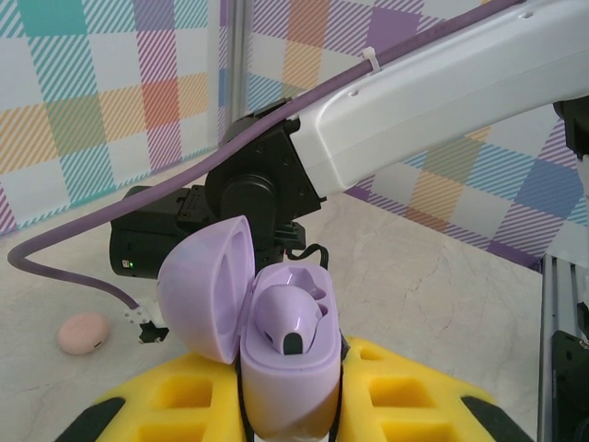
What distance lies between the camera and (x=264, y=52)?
0.808m

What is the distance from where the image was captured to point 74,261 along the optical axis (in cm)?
50.3

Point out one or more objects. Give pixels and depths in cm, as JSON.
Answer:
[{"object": "purple charging case", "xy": [287, 368], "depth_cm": 6.3}, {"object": "round salmon-pink disc", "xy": [83, 333], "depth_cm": 39.3}]

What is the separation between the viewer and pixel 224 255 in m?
0.071

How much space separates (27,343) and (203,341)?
44.1 centimetres

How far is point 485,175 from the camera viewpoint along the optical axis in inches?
26.37

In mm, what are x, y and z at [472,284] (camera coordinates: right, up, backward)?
(291, -98, -571)

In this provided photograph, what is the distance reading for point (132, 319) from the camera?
12.42 inches

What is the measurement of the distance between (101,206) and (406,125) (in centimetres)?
56.4

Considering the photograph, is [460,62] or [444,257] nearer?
[460,62]

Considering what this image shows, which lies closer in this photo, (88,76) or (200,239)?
(200,239)

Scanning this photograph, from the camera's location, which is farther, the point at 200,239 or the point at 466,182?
the point at 466,182

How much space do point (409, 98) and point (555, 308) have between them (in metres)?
0.529

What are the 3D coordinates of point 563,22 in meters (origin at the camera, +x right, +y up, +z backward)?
(0.134, 0.098, -0.175)

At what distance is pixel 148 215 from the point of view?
0.250m

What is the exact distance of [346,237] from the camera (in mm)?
634

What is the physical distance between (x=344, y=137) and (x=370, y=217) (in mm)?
506

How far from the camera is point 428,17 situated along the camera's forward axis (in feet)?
2.014
